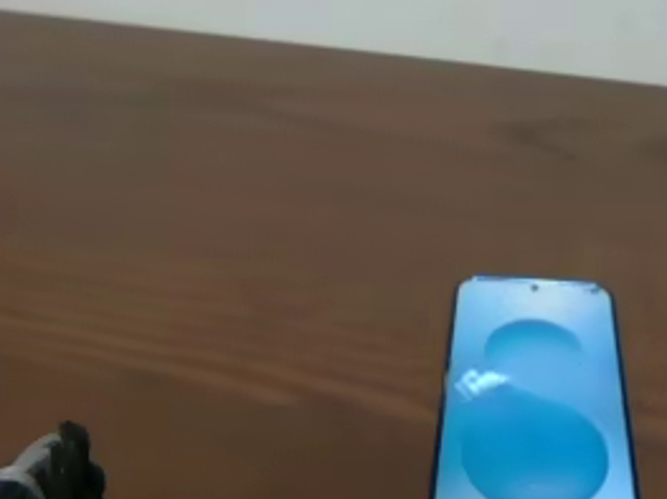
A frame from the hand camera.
Which is at a greater distance from the camera, the spot at (130, 436) or the spot at (87, 236)? spot at (87, 236)
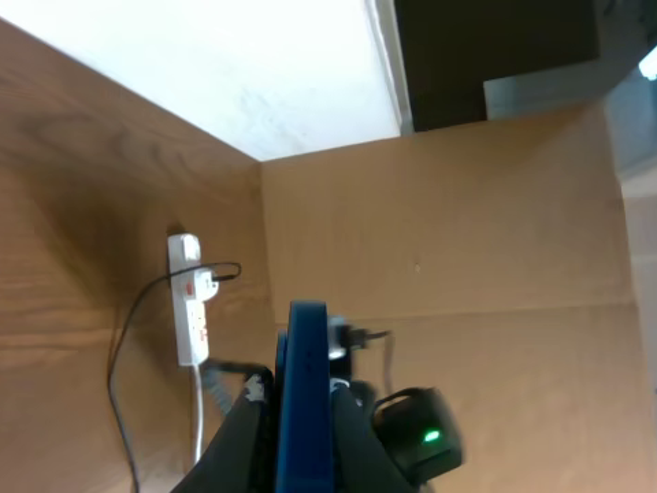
Which is at a greater distance from the camera, the spot at (504, 200) or the spot at (251, 71)? spot at (504, 200)
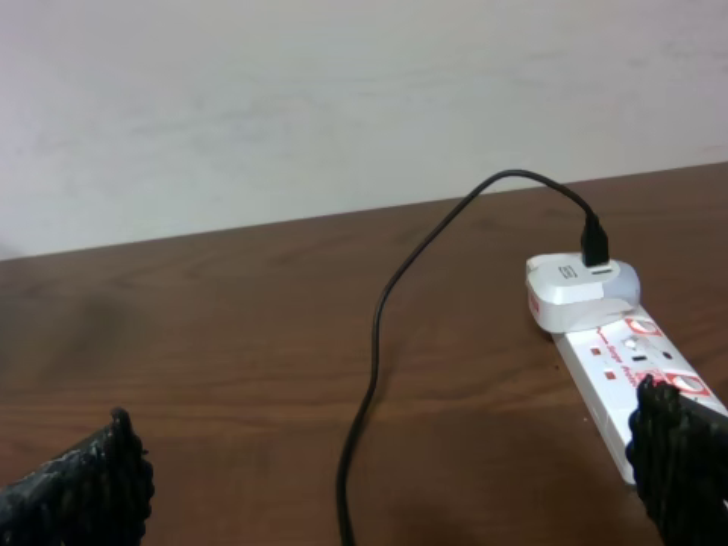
Which is at a greater distance from the camera, the spot at (354, 185) or the spot at (363, 508)? spot at (354, 185)
